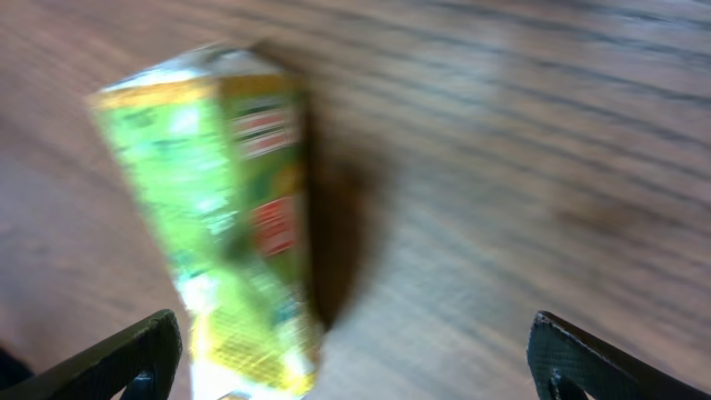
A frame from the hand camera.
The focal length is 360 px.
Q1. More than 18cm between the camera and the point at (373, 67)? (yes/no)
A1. No

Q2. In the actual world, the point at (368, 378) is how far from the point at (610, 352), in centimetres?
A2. 13

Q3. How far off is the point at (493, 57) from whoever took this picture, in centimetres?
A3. 11

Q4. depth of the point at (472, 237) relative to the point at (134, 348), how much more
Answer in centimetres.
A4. 5

